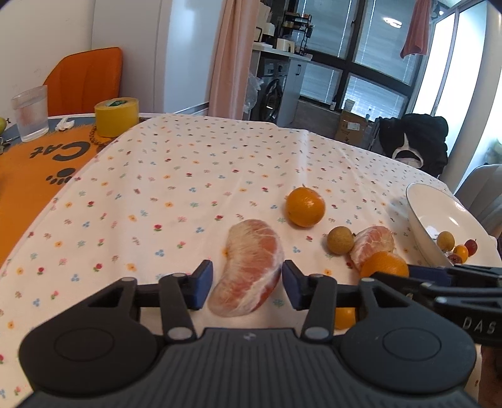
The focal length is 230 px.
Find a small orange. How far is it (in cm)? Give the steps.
Position in the image: (306, 207)
Endpoints: (290, 193), (318, 221)
Size in pixels = √((318 - 290)² + (221 - 193)²) = 40 px
Real size ≈ 3.8 cm
Depth = focal length · real size / size in pixels = 230 · 3.8 / 40 = 21.9 cm
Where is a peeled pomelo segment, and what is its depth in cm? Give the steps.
Position in the image: (251, 272)
Endpoints: (225, 263), (278, 279)
Size in pixels = √((278 - 225)² + (279 - 263)²) = 55 px
Real size ≈ 3.7 cm
Depth = focal length · real size / size in pixels = 230 · 3.7 / 55 = 15.5 cm
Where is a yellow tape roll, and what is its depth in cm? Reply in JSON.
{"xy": [117, 115], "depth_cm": 30.7}
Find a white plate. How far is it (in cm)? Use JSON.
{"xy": [435, 213], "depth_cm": 27.3}
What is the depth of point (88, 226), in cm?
17.3
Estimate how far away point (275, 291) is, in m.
0.161
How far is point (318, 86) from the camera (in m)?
2.391
